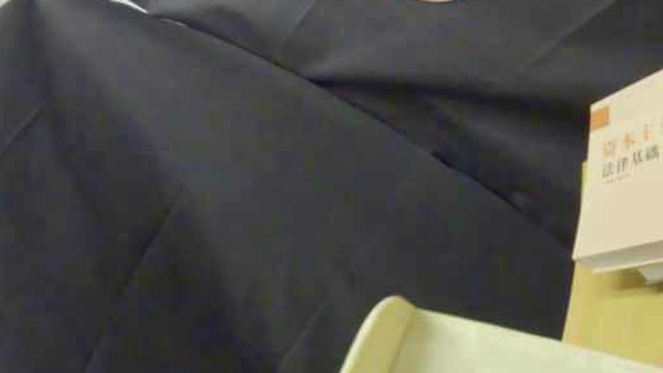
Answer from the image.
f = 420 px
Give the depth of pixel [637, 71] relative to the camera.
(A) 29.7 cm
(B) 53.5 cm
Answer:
B
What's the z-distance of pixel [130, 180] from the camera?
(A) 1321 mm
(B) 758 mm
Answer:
B
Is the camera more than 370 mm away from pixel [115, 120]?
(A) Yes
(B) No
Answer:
A
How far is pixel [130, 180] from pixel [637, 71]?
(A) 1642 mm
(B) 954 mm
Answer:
B
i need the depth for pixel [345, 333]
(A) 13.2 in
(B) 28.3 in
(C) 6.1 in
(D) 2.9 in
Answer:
B
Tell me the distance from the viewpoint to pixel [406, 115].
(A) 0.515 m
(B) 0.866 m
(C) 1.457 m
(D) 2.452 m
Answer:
B
